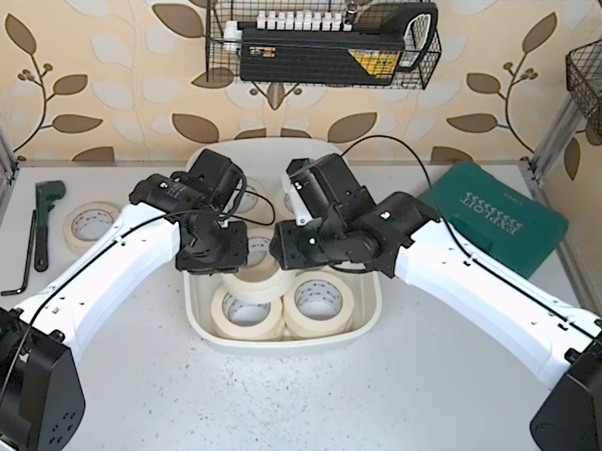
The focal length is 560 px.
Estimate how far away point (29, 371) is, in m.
0.46
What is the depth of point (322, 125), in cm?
119.6
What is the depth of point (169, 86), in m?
1.11
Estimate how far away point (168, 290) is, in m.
1.04
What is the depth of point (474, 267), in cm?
53.3
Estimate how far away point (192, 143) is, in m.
1.23
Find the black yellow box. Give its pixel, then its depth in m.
(376, 47), 0.855 m
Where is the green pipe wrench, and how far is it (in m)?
(48, 191), 1.168 m
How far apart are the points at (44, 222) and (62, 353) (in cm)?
73.0
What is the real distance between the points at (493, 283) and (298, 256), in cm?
27.2
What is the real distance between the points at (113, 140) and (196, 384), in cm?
57.0
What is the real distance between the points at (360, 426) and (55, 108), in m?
0.84
